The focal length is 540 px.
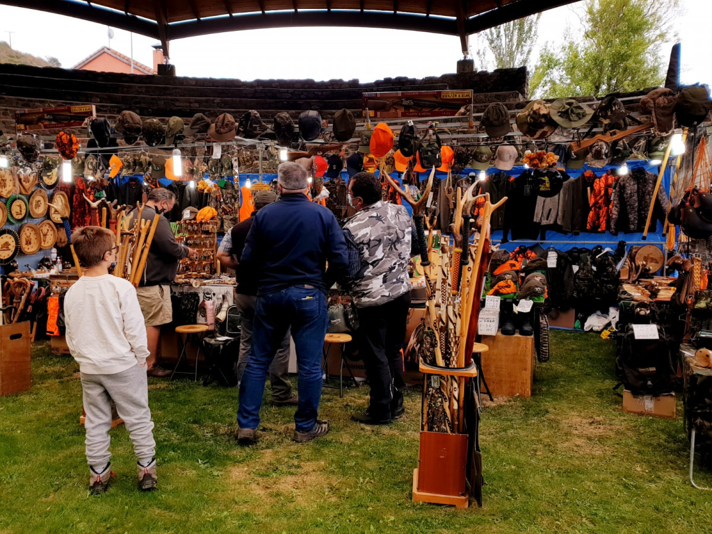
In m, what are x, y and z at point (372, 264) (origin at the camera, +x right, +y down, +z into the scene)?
(0.11, -0.01, 3.44)

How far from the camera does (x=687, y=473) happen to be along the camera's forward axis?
302 centimetres

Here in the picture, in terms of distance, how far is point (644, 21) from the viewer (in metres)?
23.9

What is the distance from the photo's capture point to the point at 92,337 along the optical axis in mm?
2562

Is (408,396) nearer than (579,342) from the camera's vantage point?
Yes

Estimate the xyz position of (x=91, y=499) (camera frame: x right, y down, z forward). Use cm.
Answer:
(-131, 115, 267)

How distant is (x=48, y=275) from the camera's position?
6.82m

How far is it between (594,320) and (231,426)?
5187 mm

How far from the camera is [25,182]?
7.46 meters

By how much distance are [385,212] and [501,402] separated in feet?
6.15

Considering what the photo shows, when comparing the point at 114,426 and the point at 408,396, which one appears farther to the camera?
the point at 408,396

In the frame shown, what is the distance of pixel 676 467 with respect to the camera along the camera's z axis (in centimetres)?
311

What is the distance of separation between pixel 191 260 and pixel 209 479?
11.5 ft

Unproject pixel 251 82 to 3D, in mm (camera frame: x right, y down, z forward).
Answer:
(-2307, -4059, 11836)

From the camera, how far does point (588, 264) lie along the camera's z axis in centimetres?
707

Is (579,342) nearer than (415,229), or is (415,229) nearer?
(415,229)

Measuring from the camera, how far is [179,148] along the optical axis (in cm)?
798

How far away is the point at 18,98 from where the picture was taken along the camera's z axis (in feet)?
32.4

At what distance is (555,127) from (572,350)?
2475mm

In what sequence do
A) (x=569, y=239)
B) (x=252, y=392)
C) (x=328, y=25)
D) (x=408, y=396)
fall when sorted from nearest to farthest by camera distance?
(x=252, y=392), (x=408, y=396), (x=569, y=239), (x=328, y=25)

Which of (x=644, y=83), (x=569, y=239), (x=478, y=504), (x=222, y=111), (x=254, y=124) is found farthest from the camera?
(x=644, y=83)

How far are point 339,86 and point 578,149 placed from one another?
636 centimetres

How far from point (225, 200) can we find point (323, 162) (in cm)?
157
